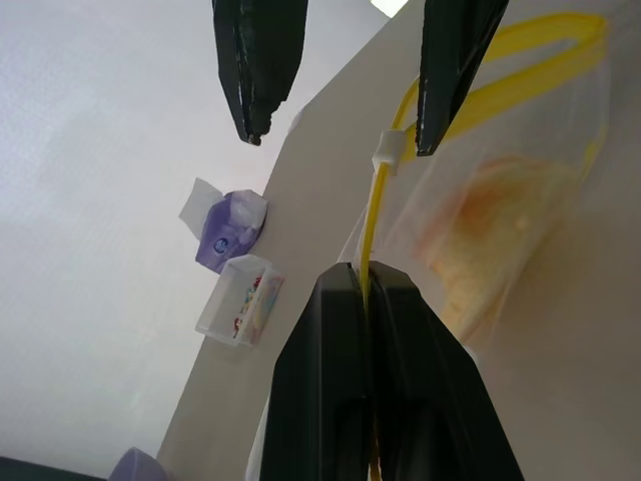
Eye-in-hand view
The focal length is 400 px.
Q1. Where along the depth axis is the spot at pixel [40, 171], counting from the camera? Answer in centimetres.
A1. It's about 69.4 cm away.

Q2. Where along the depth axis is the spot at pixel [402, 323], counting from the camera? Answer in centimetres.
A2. It's about 6.8 cm away.

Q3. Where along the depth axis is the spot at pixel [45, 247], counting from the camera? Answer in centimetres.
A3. It's about 68.7 cm away.

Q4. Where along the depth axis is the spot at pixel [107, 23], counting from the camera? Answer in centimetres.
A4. It's about 73.7 cm away.

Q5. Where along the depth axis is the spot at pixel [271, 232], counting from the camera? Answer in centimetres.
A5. It's about 58.2 cm away.

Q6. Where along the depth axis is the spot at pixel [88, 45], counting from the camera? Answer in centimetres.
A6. It's about 72.5 cm away.

